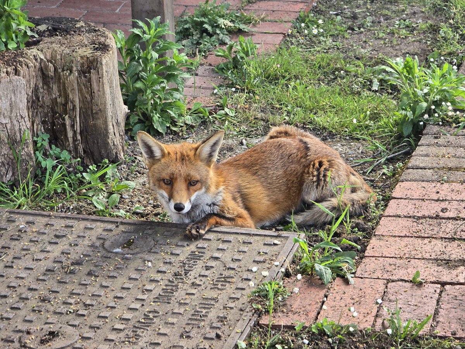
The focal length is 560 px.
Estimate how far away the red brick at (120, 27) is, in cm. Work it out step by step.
Edges: (104, 25), (131, 28)
True size ≈ 35.4 cm
Apparent size = √((131 − 104)² + (28 − 25)²) = 27 px
Depth = focal length × true size / apparent size = 560 × 35.4 / 27 = 734.2 cm
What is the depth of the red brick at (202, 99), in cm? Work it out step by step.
Edges: (186, 105), (215, 104)
True size ≈ 31.2 cm
Apparent size = √((215 − 186)² + (105 − 104)²) = 29 px
Depth = focal length × true size / apparent size = 560 × 31.2 / 29 = 602.5 cm
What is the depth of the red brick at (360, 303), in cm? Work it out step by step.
Edges: (327, 295), (378, 306)
True size ≈ 28.4 cm
Apparent size = √((378 − 327)² + (306 − 295)²) = 52 px
Depth = focal length × true size / apparent size = 560 × 28.4 / 52 = 305.8 cm
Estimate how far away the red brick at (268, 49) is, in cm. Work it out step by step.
Edges: (257, 47), (278, 46)
True size ≈ 26.2 cm
Apparent size = √((278 − 257)² + (47 − 46)²) = 21 px
Depth = focal length × true size / apparent size = 560 × 26.2 / 21 = 698.7 cm
